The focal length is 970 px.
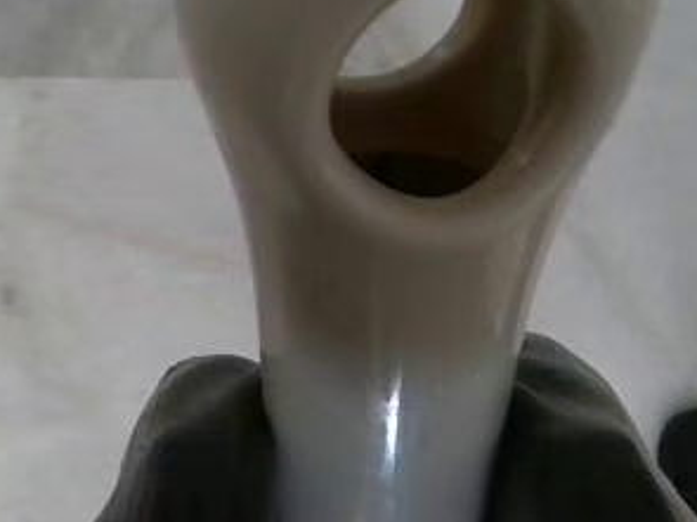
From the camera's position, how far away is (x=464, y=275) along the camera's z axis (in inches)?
2.64

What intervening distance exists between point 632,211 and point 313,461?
25.07 inches

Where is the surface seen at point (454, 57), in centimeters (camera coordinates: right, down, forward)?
(0.8, -1.5, 7.2)

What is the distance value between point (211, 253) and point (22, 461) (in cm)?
19.3

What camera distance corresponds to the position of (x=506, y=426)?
0.083 meters

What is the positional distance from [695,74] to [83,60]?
42.8 centimetres

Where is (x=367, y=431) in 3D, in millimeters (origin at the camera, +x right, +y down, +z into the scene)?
(1, 13, 75)

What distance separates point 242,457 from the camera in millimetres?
76

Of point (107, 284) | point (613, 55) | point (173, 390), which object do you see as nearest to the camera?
point (613, 55)

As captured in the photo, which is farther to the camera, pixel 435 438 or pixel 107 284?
pixel 107 284

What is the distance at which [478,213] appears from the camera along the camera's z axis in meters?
0.065

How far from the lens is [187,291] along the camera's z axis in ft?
2.175

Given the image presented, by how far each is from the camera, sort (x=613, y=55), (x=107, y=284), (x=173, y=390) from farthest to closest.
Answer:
(x=107, y=284) → (x=173, y=390) → (x=613, y=55)

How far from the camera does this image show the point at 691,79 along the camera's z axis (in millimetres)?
699

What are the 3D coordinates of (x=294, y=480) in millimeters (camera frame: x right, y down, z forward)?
(-5, 19, 82)

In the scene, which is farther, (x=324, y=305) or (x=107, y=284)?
(x=107, y=284)

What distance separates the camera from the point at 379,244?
0.210 ft

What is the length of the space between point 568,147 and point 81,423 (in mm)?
625

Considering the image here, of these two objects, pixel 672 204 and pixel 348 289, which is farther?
pixel 672 204

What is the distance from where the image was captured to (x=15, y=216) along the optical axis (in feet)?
2.177

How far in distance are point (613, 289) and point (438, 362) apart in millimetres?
628

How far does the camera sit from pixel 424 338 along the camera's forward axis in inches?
2.74
